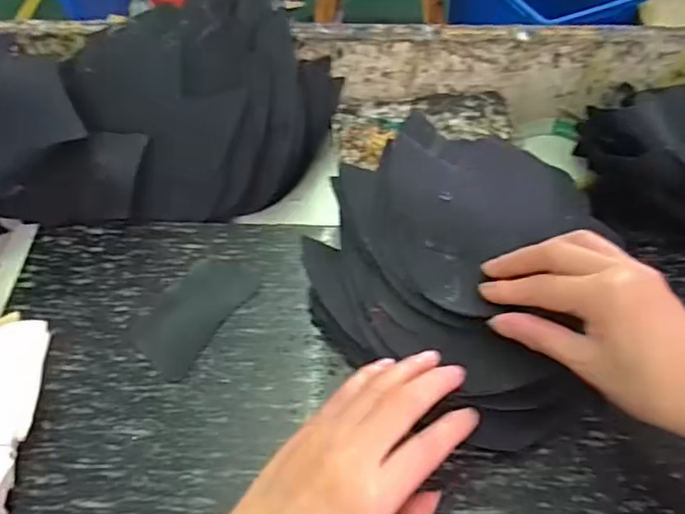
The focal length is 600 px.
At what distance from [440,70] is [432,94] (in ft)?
0.082

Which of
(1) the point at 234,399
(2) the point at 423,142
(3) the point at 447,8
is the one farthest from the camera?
(3) the point at 447,8

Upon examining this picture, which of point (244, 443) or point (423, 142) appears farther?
point (423, 142)

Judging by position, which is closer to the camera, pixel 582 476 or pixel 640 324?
pixel 640 324

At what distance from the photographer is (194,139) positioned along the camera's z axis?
0.458 m

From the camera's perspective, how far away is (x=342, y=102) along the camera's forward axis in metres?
0.525

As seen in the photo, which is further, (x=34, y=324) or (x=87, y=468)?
(x=34, y=324)

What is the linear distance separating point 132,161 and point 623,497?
0.402 meters

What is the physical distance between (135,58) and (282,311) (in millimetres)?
221

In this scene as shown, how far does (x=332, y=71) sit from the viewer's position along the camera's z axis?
51.4 cm

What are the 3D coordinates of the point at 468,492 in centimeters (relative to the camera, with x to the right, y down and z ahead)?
(7.4, 13.8, 34.8)

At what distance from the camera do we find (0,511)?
0.341m

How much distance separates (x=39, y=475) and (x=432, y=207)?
30.1cm

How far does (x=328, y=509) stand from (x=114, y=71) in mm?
352

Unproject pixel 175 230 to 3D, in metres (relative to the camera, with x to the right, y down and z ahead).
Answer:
(-0.134, -0.022, 0.481)

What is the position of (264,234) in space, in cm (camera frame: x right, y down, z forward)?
(-6.1, -1.8, 47.0)

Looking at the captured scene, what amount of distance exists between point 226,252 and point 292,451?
198 millimetres

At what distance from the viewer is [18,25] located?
1.661ft

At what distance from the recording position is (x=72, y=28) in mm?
509

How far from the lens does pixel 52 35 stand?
19.87 inches

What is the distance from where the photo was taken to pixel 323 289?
1.338 feet

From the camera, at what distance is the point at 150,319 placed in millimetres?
425

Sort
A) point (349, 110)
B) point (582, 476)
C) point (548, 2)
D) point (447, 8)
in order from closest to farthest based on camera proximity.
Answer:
point (582, 476)
point (349, 110)
point (548, 2)
point (447, 8)
